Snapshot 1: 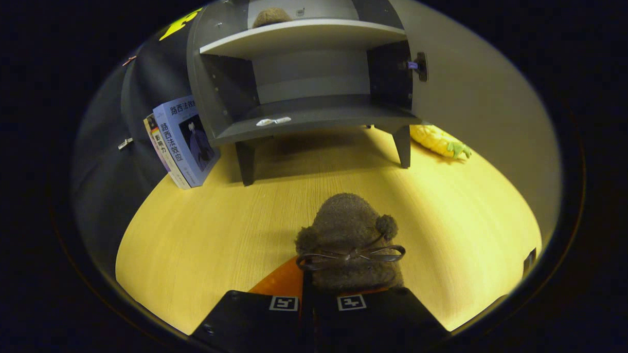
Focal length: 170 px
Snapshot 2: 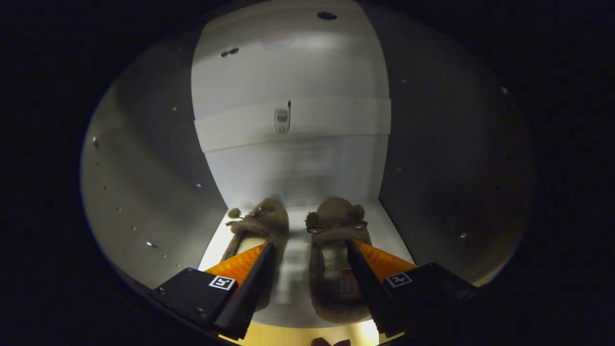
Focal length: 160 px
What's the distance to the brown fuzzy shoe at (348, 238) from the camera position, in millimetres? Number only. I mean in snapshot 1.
113
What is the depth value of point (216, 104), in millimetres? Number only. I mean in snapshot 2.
200
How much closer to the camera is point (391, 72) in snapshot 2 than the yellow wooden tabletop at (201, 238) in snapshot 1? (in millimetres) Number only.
72
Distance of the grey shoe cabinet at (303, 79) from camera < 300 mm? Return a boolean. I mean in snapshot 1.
false
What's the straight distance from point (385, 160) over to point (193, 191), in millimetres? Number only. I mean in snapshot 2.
353
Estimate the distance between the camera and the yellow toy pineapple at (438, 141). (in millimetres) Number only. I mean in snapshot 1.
338
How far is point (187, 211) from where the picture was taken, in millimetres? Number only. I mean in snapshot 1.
303
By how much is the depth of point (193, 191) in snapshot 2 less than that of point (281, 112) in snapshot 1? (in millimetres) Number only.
127
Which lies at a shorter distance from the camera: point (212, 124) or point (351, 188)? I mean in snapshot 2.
point (212, 124)
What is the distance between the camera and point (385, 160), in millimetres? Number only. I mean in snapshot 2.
270
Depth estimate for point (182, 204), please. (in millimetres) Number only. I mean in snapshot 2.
186
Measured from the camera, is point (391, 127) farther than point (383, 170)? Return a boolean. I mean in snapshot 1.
false
